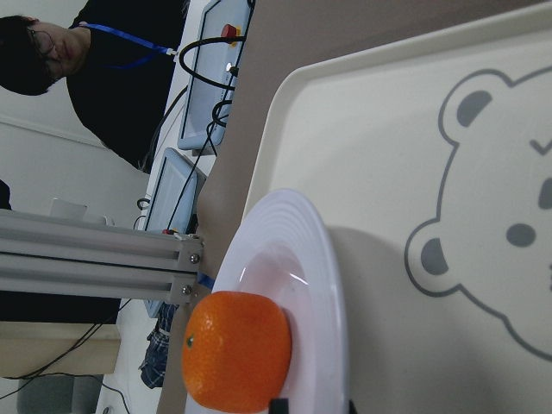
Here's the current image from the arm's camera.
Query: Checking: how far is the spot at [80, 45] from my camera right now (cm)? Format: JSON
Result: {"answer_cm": 114.2}
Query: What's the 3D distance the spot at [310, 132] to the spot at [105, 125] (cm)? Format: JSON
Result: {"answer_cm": 112.9}
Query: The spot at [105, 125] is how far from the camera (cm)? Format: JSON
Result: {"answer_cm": 124.5}
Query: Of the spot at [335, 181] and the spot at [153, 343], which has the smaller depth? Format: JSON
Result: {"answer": "spot at [335, 181]"}
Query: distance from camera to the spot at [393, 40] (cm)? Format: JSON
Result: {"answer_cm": 23.4}
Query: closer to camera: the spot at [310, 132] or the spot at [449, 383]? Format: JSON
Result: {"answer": "spot at [449, 383]"}
